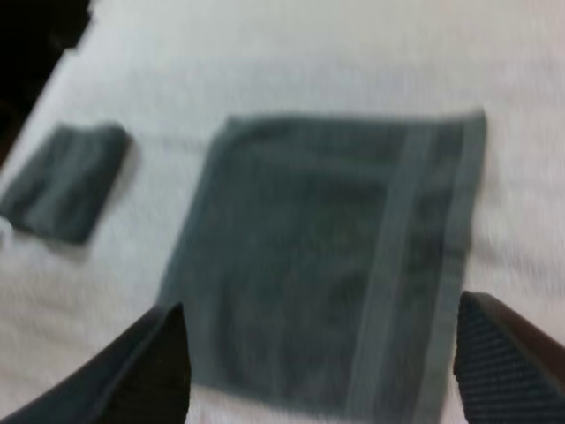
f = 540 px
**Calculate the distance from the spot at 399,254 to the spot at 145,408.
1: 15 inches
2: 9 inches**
1: 15 inches

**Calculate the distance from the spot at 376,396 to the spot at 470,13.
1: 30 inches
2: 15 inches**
2: 15 inches

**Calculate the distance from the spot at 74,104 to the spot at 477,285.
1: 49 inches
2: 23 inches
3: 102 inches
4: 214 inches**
2: 23 inches

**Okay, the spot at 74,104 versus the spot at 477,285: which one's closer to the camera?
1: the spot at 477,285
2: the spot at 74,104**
1: the spot at 477,285

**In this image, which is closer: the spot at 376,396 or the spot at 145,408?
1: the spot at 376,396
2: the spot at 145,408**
2: the spot at 145,408

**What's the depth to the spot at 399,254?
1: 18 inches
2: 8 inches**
1: 18 inches

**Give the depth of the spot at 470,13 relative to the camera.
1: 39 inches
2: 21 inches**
2: 21 inches

